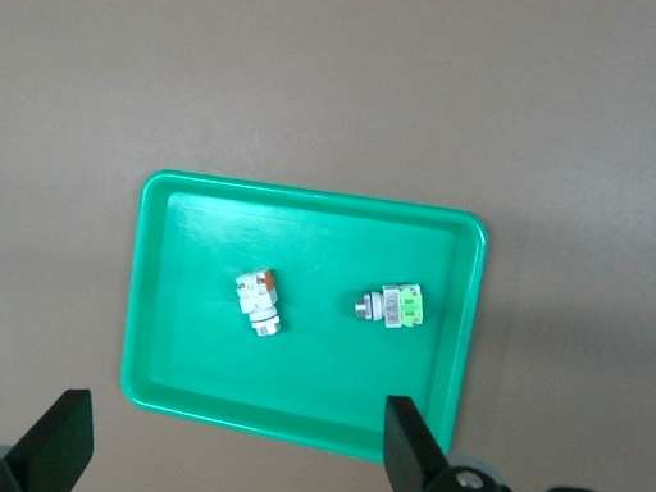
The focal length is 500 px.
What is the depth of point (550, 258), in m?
0.465
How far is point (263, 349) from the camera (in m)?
0.521
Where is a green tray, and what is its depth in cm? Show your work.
Location: (310, 385)
Opposite edges: (130, 296), (469, 342)
Span in the image = √((469 − 130)² + (342 − 296)²) = 342 px
Real span ≈ 34.0 cm
Depth = focal length × real span ÷ span in the image = 500 × 34.0 ÷ 342 = 49.7 cm
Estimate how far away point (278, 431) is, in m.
0.503
